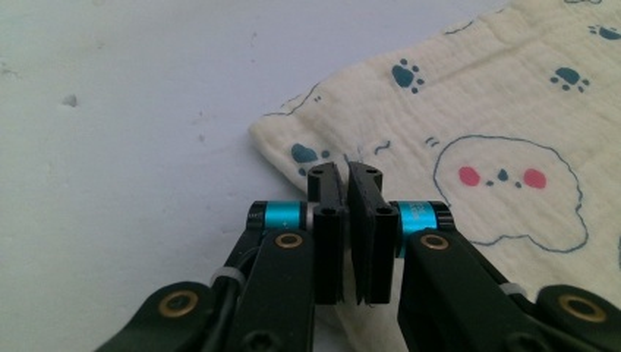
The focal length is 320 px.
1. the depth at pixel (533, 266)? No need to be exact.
11 cm
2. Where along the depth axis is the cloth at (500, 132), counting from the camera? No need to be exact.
13 cm
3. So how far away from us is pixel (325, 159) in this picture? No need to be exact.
11 cm
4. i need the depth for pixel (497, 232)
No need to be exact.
11 cm
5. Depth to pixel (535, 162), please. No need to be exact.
13 cm
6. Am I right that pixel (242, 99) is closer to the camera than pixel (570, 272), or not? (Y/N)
N
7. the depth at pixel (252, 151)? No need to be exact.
12 cm
